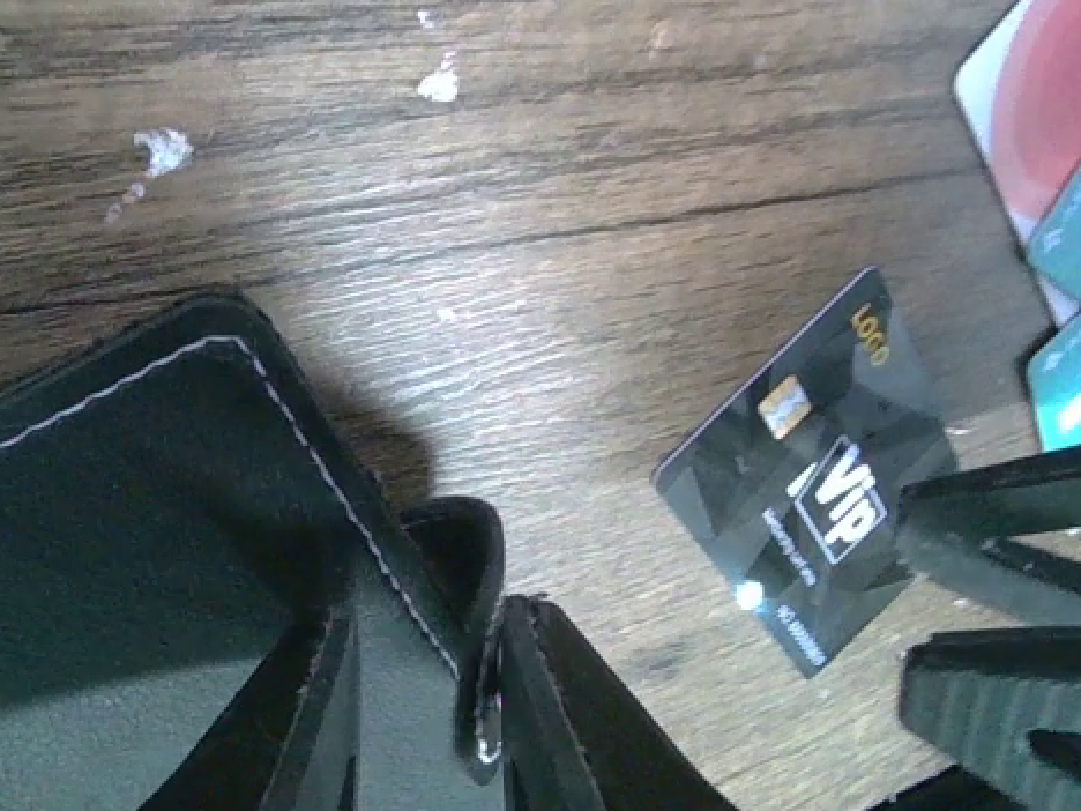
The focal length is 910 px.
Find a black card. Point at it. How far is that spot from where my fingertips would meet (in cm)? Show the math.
Where the fingertips would meet: pixel (433, 656), depth ≈ 9.5 cm
Black card: pixel (791, 479), depth ≈ 16.7 cm
Ahead = object depth − fingertip depth = 16.7 − 9.5 = 7.2 cm
Right of the fingertips ≈ 6.7 cm
Down from the fingertips ≈ -0.6 cm
Straight-line distance = √(ahead² + right² + down²) = √(7.2² + 6.7² + (-0.6)²) = 9.9 cm
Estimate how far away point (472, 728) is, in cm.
10.6
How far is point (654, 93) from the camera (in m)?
0.122
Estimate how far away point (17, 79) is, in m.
0.090
